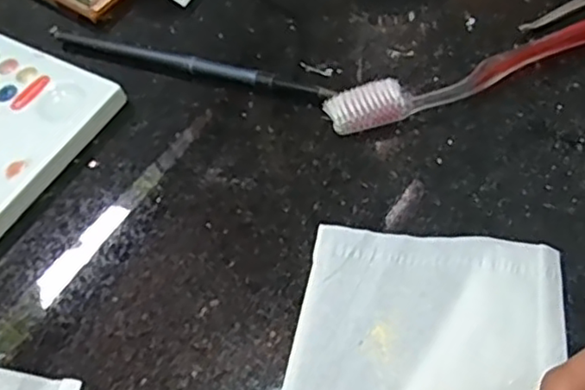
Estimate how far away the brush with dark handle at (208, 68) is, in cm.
33.3
